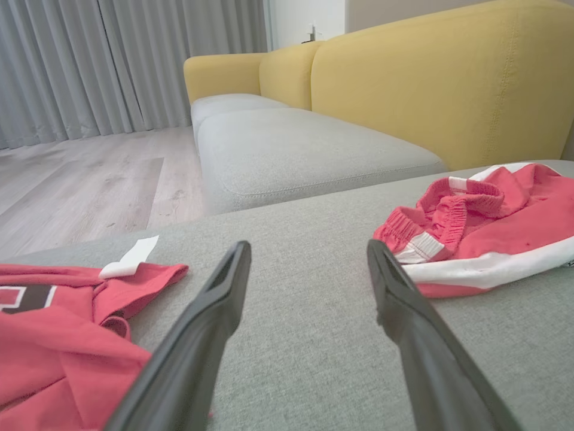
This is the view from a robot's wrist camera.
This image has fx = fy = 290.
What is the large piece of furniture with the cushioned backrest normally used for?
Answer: It is normally used for sitting or lounging on.
Which lies at a shorter distance from the camera: the surface at [513, 310] or the surface at [114, 218]?
Answer: The surface at [513, 310].
the surface at [233, 384] or the surface at [192, 73] nearer to camera
Answer: The surface at [233, 384].
Is the surface at [126, 202] set back farther from the camera than the surface at [313, 224]?
Answer: Yes.
Report the depth value at the yellow sofa at [452, 78].
Answer: About 682 millimeters.
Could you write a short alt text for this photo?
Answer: A robot gripper reaches over a sofa seat with clothing lying on either side, in a room with curtains and a wood-look floor.
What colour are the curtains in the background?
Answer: Grey
